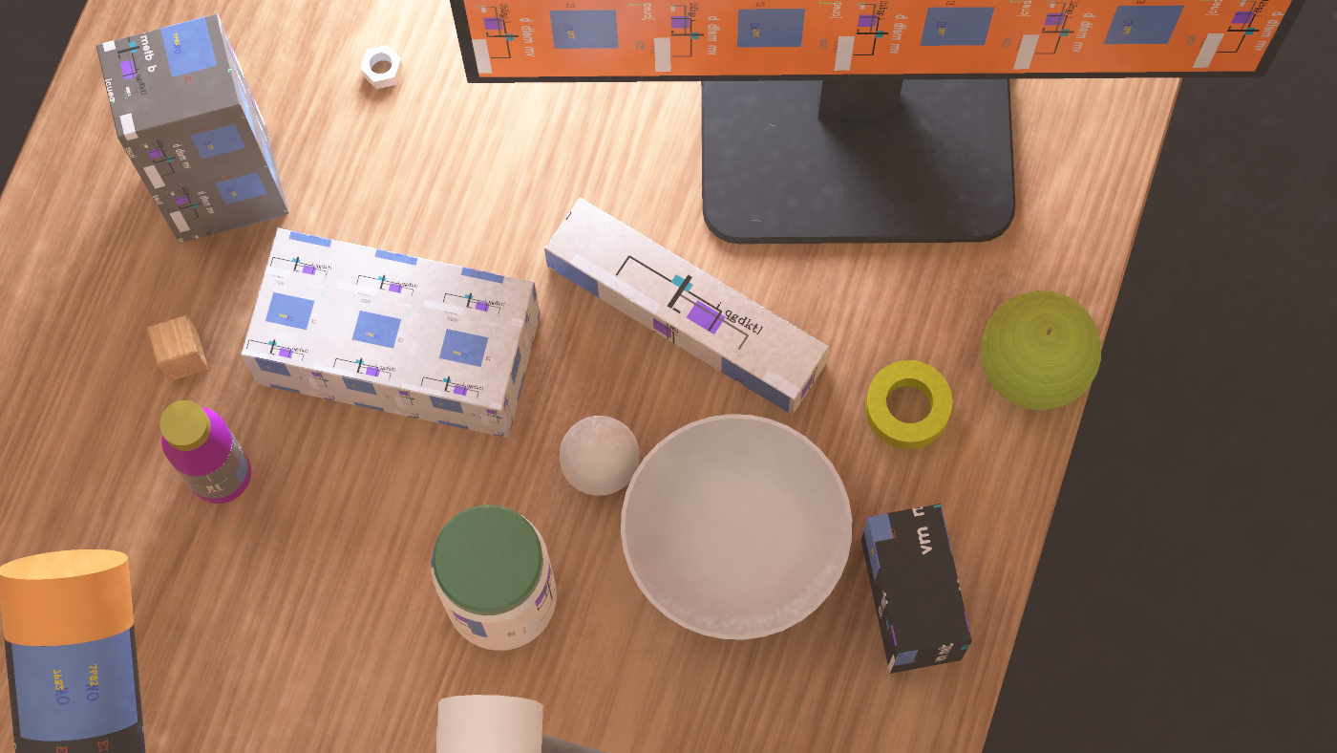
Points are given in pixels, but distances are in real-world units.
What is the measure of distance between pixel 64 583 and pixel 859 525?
21.10 inches

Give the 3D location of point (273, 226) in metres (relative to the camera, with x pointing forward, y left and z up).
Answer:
(1.726, 0.279, 0.105)

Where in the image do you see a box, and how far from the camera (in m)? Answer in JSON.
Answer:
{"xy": [915, 589], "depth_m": 1.575}

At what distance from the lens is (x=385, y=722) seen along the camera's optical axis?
1.622 metres

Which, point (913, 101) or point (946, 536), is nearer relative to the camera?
point (946, 536)

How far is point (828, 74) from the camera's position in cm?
163.5

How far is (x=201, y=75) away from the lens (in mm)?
1550

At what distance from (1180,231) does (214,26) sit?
52.95 inches

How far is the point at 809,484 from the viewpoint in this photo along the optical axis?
1644 millimetres

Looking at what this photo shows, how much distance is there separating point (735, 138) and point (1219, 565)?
0.997 m

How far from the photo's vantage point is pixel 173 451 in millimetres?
1573

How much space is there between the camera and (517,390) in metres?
1.669

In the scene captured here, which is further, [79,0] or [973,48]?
[79,0]

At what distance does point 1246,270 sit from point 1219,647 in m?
0.408

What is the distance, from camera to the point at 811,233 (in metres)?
1.709

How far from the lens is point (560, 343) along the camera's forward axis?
169.8cm

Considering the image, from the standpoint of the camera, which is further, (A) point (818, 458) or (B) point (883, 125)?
(B) point (883, 125)

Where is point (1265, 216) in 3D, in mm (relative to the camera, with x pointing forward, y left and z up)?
(2614, -639, 171)
